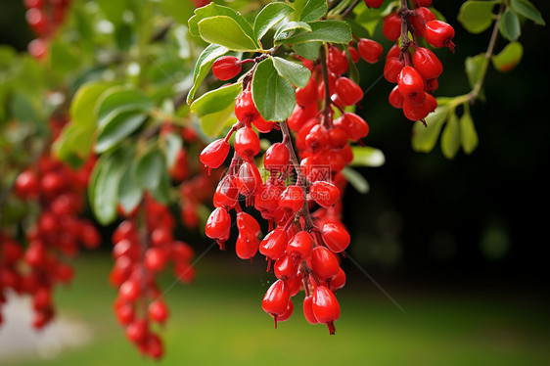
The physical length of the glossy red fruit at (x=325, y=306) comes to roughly 1.2cm.
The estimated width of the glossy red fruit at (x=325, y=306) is 0.6cm.
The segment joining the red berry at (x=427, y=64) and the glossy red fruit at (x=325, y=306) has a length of 6.6cm.
